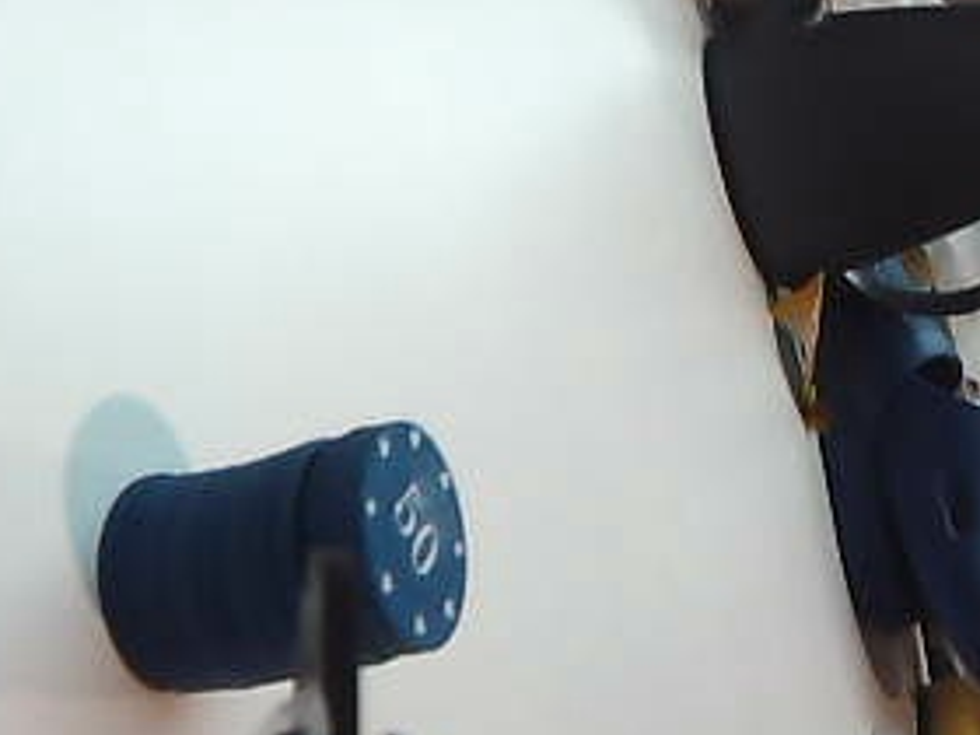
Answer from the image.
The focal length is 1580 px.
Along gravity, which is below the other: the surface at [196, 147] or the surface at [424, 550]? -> surface at [196, 147]
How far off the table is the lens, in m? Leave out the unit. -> 0.174
